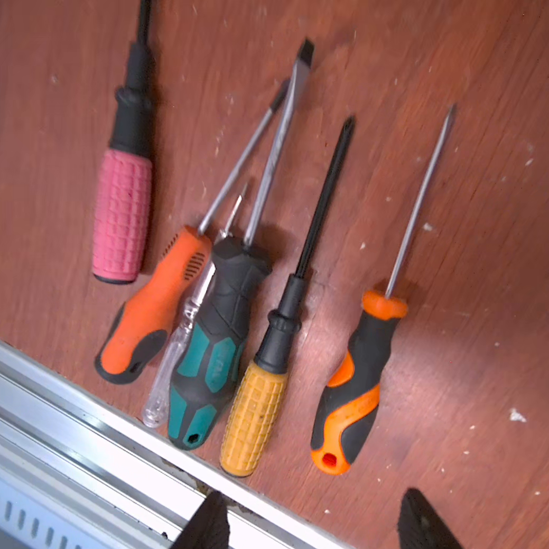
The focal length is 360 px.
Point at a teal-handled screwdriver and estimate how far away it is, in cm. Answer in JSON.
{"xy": [205, 378], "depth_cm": 16.1}
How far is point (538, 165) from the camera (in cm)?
13.7
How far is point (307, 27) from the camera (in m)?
0.142
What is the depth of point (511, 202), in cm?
14.2
